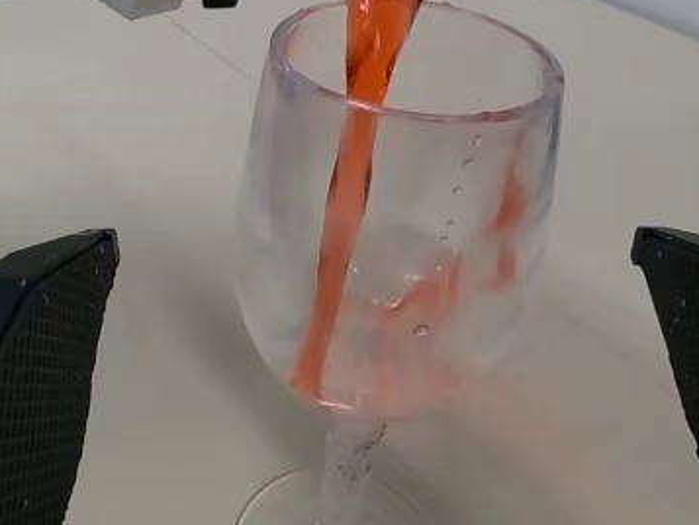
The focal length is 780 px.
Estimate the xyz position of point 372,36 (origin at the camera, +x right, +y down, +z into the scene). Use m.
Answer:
(0.005, -0.051, 0.171)

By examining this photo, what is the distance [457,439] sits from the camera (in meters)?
0.314

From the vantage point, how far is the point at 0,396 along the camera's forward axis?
66 mm

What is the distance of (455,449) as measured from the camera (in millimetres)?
310

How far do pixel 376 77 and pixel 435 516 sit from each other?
0.174 meters

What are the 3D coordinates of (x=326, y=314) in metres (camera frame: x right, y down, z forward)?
(-0.006, 0.012, 0.182)

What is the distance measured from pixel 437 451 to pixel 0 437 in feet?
0.840

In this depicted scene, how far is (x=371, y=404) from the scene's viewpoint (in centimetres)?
19.4

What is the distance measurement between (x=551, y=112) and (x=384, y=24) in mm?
42

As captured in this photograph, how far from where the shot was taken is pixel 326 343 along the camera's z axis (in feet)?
0.609

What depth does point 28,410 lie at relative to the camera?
2.81 inches

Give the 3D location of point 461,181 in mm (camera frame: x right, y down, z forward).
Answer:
(23, -17, 164)

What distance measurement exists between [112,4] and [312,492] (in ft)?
0.606

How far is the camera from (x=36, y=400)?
7.4cm

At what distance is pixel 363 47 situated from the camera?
0.566ft

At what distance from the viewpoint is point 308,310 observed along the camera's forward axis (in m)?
0.184

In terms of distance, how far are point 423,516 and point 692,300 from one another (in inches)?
8.25

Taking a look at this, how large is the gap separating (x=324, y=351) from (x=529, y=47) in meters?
0.087
